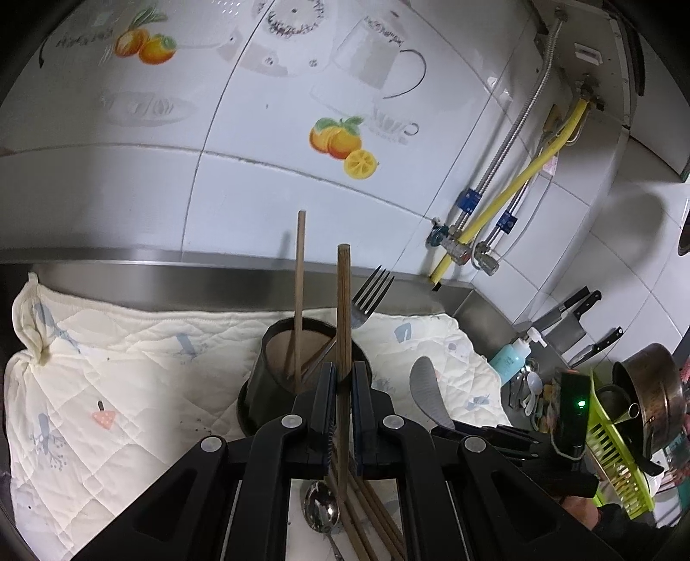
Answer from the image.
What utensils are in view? Chopsticks, a fork, spoons, knives
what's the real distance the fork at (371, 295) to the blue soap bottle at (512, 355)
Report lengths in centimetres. 44.0 centimeters
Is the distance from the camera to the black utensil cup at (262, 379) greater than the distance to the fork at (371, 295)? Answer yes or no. no
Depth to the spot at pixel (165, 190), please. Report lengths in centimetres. 19.7 centimeters
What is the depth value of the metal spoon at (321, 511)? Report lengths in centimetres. 19.0 centimeters
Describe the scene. A gripper holds a wooden chopstick over a dark cup on a white quilted mat in a kitchen. The cup has another chopstick and a fork in it, and more utensils lie on the mat. Behind are white tiles with fruit pictures, and to the right are knives, a soap bottle, a green rack and another gripper device.
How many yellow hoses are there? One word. One
